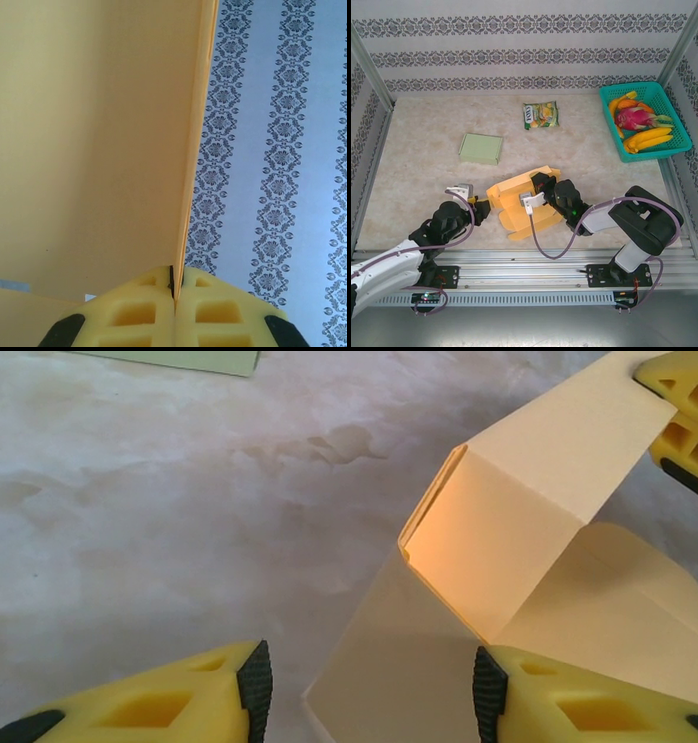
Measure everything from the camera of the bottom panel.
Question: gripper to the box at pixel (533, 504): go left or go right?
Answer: right

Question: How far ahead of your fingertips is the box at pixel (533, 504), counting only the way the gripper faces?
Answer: 37 millimetres

